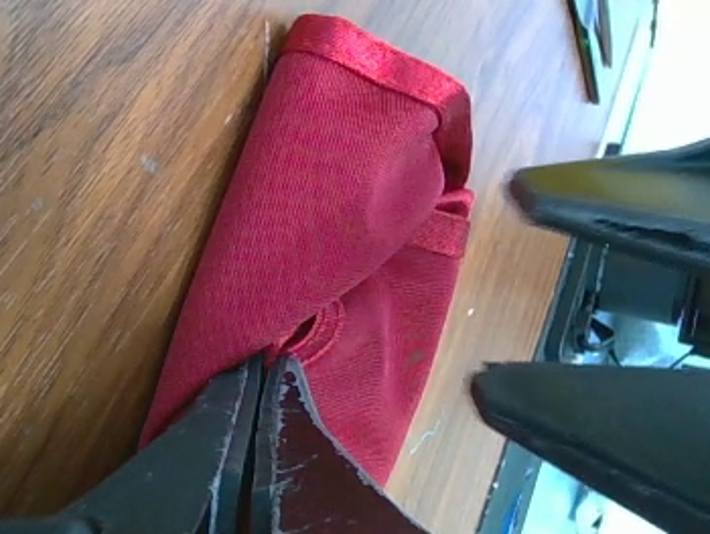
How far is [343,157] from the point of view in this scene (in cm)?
14.8

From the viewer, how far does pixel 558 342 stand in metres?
0.523

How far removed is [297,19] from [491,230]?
7.86 inches

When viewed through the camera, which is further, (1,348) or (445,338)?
(445,338)

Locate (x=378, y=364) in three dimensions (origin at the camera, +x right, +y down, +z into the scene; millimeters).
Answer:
(5, 21, 173)

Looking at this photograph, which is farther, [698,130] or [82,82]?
[698,130]

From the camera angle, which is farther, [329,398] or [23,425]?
[329,398]

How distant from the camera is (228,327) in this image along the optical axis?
0.131 metres

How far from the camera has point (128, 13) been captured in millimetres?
109

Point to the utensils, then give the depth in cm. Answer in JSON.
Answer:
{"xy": [587, 1], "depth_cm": 41.2}

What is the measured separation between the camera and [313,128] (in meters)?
0.145

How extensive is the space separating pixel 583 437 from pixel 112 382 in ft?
0.261

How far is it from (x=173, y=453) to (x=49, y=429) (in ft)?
0.093

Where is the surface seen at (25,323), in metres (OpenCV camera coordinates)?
(-0.044, 0.008, 0.102)

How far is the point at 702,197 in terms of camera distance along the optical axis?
0.121m

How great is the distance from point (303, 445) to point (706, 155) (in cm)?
8.6

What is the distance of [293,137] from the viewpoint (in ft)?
0.467

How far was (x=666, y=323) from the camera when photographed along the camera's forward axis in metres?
0.552
